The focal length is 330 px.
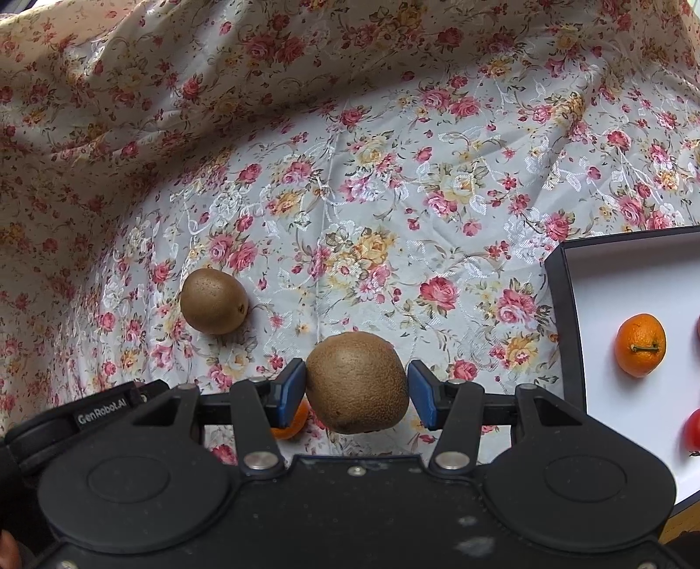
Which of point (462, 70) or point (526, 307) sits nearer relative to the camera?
point (526, 307)

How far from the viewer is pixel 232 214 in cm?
29.0

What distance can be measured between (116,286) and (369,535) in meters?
0.412

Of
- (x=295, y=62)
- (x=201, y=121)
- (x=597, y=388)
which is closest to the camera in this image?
(x=597, y=388)

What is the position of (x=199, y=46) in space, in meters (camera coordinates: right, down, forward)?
(-0.155, -0.235, 0.225)

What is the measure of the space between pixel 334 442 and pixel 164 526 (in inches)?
7.82

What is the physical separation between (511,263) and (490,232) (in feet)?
0.093

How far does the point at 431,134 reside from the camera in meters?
0.259

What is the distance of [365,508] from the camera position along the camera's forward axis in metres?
0.045

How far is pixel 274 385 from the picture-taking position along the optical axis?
0.103 metres

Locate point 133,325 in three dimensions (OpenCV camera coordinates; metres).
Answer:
(-0.248, 0.042, 0.295)

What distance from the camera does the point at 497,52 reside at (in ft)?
0.785

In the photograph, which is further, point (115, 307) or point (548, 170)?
point (115, 307)

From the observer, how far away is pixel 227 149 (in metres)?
0.318

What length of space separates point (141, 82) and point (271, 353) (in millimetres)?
317

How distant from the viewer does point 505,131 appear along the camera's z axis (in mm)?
240

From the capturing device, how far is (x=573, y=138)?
8.95 inches

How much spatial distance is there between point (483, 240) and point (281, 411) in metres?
0.190

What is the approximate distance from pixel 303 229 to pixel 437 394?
19.8 centimetres

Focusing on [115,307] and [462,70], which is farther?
[115,307]

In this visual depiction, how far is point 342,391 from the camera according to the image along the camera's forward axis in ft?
0.419

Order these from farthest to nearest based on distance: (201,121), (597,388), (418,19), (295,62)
1. (201,121)
2. (295,62)
3. (418,19)
4. (597,388)

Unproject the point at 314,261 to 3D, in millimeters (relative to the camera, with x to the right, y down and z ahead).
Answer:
(-35, -20, 254)
